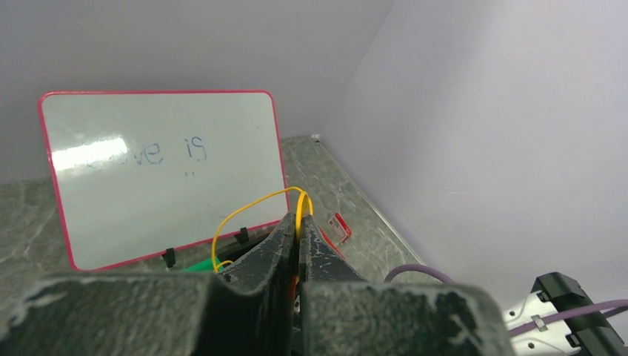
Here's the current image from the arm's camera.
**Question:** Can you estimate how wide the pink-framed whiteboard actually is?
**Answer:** 11.6 inches.

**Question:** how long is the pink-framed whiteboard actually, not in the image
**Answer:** 16.4 inches.

